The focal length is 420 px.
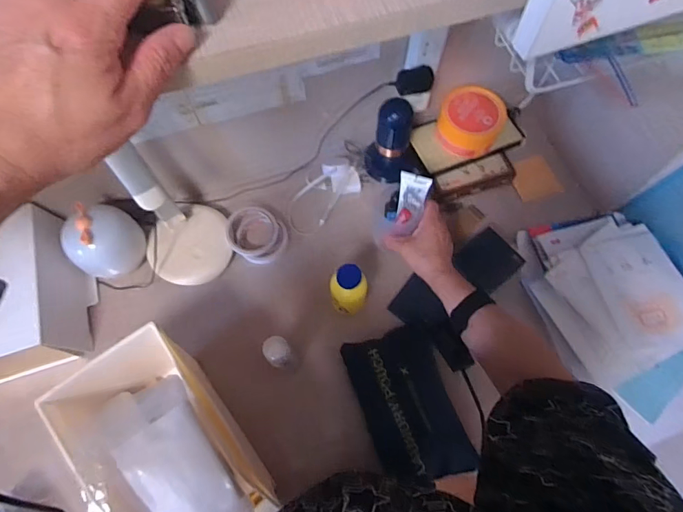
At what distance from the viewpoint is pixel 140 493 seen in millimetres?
421

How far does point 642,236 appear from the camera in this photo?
0.696 metres

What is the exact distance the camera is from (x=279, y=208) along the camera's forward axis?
0.776 metres

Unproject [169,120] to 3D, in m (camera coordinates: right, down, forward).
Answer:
(-0.258, -0.204, 0.628)

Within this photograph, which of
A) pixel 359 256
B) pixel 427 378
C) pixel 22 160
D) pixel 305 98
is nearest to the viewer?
pixel 22 160

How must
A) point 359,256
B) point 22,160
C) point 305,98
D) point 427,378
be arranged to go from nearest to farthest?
1. point 22,160
2. point 427,378
3. point 305,98
4. point 359,256

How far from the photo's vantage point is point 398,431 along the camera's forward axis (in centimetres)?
57.7

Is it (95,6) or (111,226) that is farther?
(111,226)

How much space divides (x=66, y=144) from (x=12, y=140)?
21 millimetres

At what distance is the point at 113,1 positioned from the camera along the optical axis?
0.202 meters

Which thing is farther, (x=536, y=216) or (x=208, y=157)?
(x=536, y=216)

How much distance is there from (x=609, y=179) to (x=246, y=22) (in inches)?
28.83

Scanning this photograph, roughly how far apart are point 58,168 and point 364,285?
0.469 metres

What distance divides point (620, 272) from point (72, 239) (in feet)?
2.813

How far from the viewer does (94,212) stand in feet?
2.214

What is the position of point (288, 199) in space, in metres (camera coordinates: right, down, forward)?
(-0.100, -0.106, 0.785)

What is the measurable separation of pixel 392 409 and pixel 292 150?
45.3 centimetres

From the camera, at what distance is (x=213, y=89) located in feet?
1.999

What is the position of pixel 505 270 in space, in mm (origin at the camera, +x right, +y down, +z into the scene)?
(272, 24, 693)

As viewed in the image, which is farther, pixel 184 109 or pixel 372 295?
pixel 372 295

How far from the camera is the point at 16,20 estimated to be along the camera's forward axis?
0.195m

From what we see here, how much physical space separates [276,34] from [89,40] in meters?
0.102

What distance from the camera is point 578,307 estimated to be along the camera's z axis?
2.151 feet
